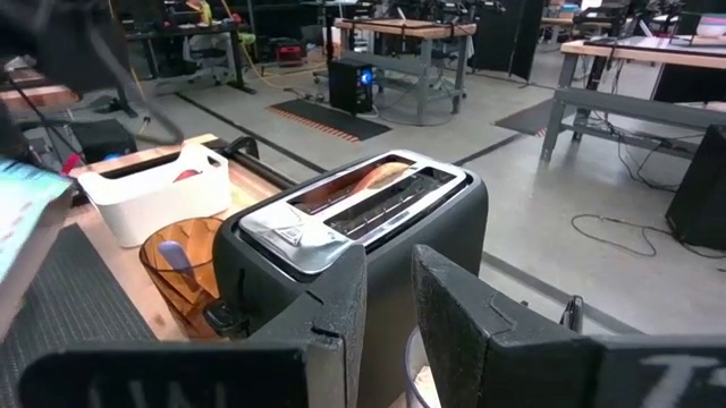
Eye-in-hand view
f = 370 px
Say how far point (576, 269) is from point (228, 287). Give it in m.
Approximately 1.82 m.
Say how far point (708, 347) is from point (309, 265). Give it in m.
Approximately 0.21 m.
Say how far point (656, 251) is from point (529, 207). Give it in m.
Approximately 0.63 m.
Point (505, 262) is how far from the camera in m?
Approximately 1.74 m.
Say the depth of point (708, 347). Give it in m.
Approximately 0.03 m.
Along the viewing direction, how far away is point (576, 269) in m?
Approximately 1.69 m.
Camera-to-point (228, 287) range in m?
Approximately 0.26 m.
